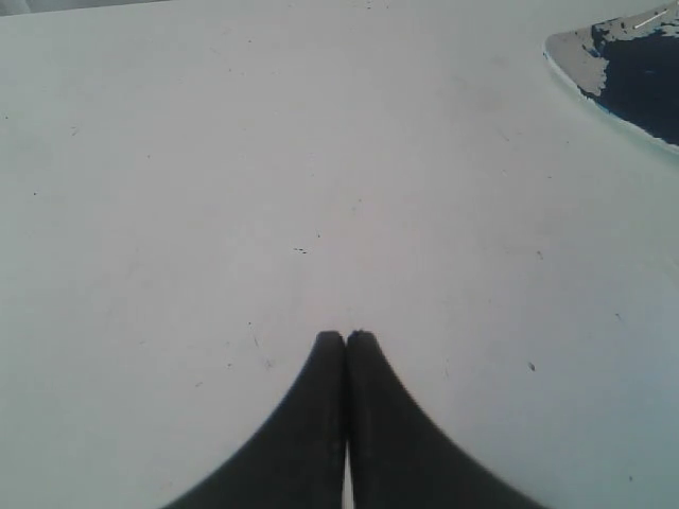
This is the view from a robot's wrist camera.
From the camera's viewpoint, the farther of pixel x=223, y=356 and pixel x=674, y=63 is pixel x=674, y=63.
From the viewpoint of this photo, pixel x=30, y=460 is 0.24 metres away.
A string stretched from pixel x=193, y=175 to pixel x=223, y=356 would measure 0.17 metres.
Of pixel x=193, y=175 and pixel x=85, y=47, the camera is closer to pixel x=193, y=175.
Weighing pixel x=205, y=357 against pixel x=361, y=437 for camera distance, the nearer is pixel x=361, y=437.
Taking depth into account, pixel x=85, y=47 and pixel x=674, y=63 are 0.57 metres apart.
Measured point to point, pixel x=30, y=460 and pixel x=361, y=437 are 0.23 metres apart.
